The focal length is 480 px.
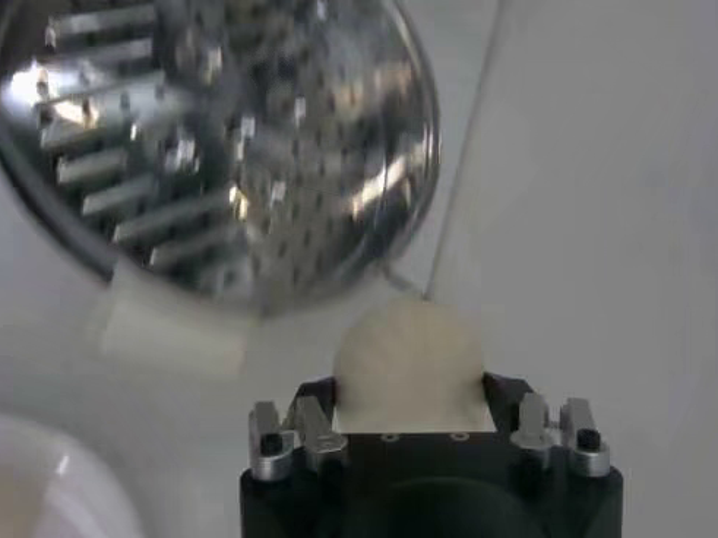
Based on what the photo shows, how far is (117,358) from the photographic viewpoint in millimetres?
443

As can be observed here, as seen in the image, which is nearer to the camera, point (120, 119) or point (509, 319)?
point (120, 119)

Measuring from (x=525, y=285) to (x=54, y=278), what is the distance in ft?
1.48

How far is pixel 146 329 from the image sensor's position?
278 mm

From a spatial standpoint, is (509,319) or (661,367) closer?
(661,367)

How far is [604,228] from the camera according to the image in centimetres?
46.6

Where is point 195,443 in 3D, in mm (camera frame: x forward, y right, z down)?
(465, -155, 166)

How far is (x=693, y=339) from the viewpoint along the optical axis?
13.99 inches

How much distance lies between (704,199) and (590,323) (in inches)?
5.70

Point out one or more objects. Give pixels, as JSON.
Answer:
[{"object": "dough", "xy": [410, 355]}]

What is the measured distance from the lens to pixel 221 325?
298mm

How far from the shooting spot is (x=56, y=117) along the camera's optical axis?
317 millimetres

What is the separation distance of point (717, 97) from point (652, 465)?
34.1cm

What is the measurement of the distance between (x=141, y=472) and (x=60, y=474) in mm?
63

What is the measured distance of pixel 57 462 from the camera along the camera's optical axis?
1.303ft

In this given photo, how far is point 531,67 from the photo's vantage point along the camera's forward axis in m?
0.68

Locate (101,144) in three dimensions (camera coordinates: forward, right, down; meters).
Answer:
(0.328, -0.168, -0.082)

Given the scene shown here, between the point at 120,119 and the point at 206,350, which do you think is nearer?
the point at 206,350
